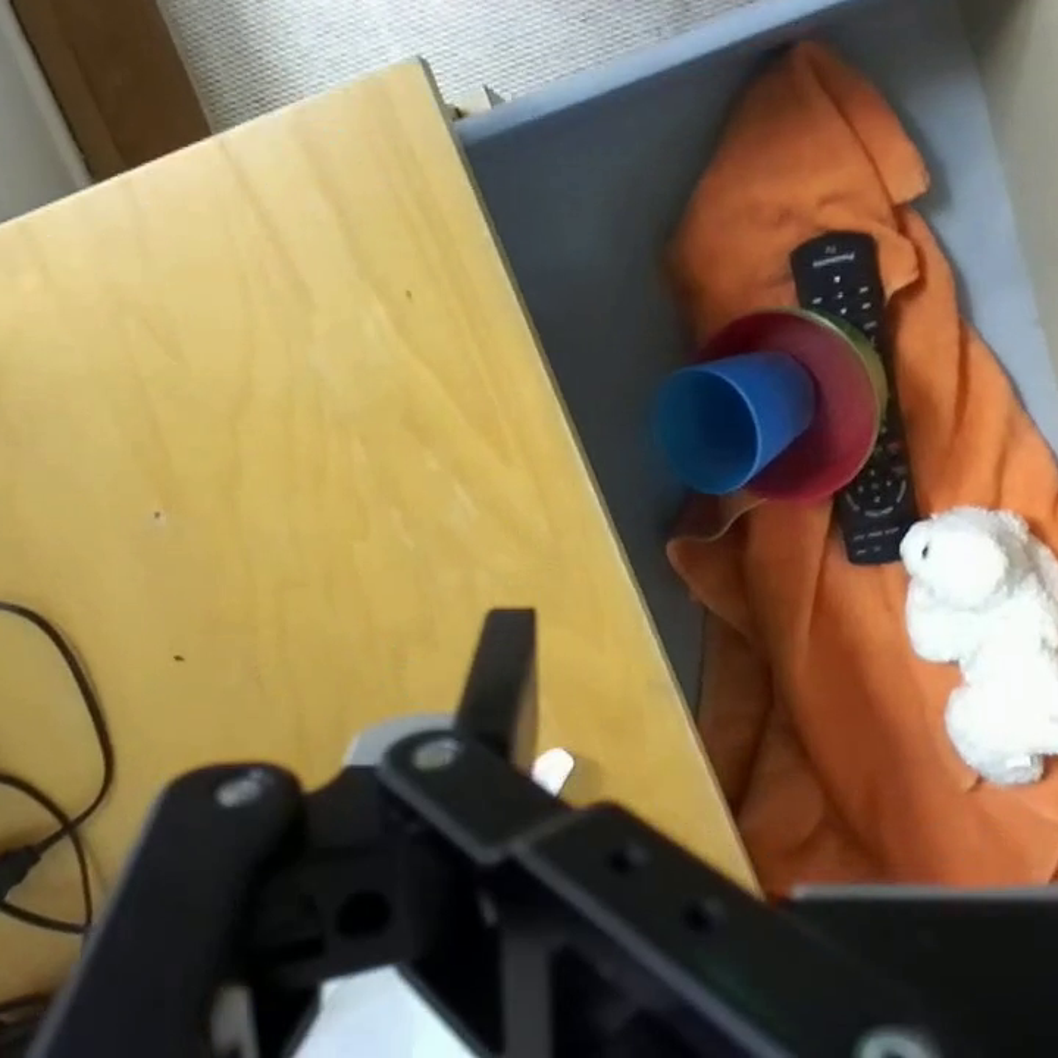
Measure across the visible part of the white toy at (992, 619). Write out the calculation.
Real size ≈ 15.9 cm
Opposite edges: (947, 512), (1049, 754)
Apparent size = sqrt((1049 - 947)^2 + (754 - 512)^2) = 263 px
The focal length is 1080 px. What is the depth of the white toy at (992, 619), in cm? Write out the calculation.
Depth = focal length * real size / apparent size = 1080 * 15.9 / 263 = 65.3 cm
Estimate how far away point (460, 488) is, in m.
0.498
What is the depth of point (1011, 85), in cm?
61.3
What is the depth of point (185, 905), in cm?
9.1
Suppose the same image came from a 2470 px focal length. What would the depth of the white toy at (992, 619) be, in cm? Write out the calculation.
Depth = focal length * real size / apparent size = 2470 * 15.9 / 263 = 149.3 cm
